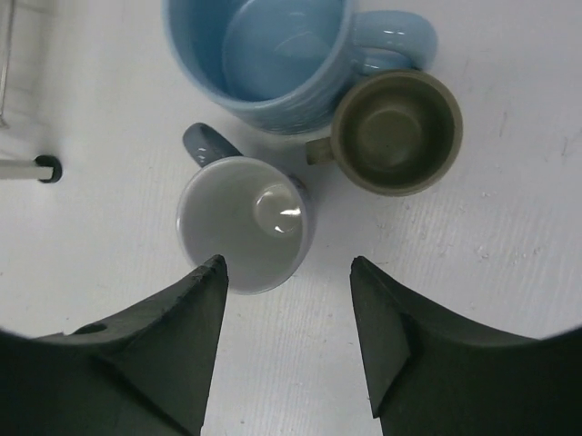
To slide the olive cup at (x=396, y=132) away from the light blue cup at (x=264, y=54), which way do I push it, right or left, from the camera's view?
right
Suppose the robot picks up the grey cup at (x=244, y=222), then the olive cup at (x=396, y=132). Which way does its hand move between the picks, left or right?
right
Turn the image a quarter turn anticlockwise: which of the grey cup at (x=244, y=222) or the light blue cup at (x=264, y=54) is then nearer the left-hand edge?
the light blue cup
